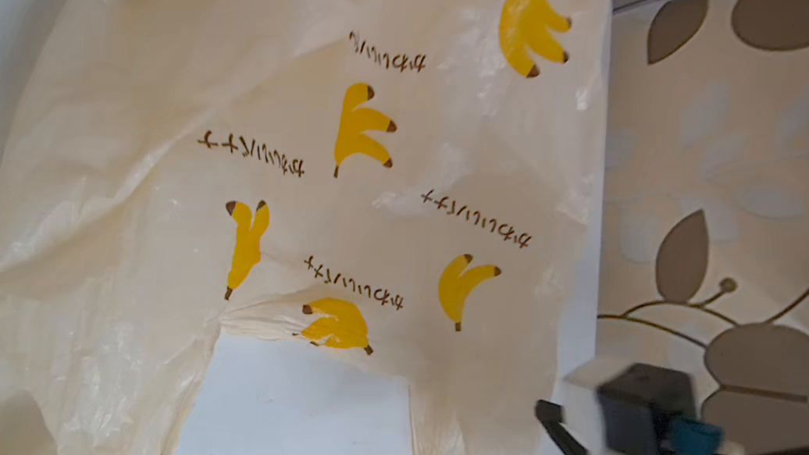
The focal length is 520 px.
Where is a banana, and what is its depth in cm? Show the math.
Position in the image: (526, 22)
Opposite edges: (499, 41), (552, 8)
Size in pixels = sqrt((552 - 499)**2 + (41 - 8)**2) = 62 px
True size ~ 4.2 cm
Distance from the camera = focal length * true size / size in pixels = 520 * 4.2 / 62 = 35.2 cm
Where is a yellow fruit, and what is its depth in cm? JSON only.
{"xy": [250, 220], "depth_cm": 27.6}
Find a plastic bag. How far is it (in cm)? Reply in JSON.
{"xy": [302, 155], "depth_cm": 30.3}
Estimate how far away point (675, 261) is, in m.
0.67
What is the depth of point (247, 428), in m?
0.33
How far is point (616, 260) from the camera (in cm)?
71.8
